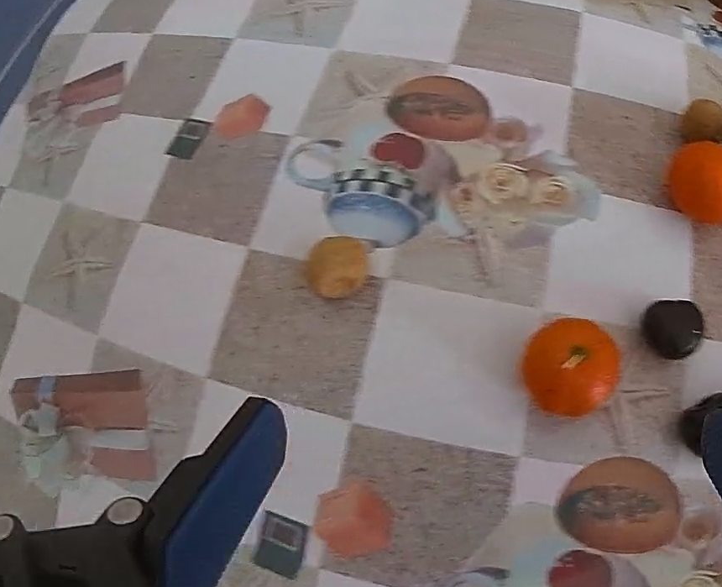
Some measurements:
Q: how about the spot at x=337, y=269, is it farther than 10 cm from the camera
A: yes
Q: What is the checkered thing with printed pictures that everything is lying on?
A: A tablecloth
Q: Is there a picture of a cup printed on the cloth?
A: Yes, there is.
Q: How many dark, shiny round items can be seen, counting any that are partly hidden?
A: There are two.
